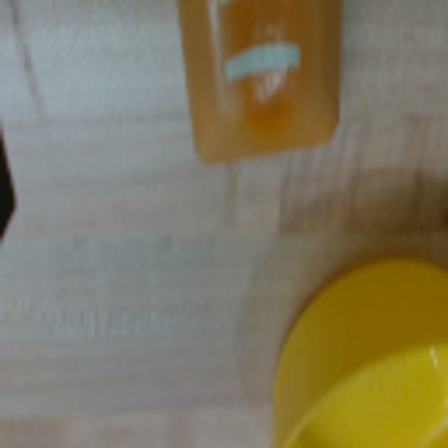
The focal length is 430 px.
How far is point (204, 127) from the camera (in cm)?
12.7
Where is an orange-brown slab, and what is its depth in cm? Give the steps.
Position in the image: (257, 75)
Edge pixels: (187, 82), (337, 82)
Size in pixels = 337 - 187 = 150 px
Physical size ~ 4.3 cm
Depth = focal length * physical size / size in pixels = 430 * 4.3 / 150 = 12.3 cm
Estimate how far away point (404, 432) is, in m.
0.207
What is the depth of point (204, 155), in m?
0.133
